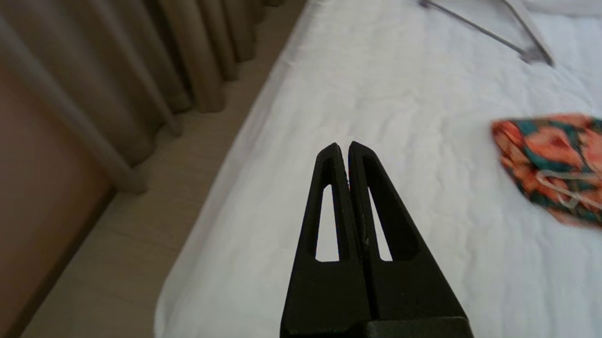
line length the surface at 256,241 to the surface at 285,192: 4.1 in
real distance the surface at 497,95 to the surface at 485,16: 11.7 in
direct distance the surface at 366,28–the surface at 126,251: 42.4 in
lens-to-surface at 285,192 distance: 25.0 in
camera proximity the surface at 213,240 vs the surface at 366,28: the surface at 213,240
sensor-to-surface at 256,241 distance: 22.9 in
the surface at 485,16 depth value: 37.0 in
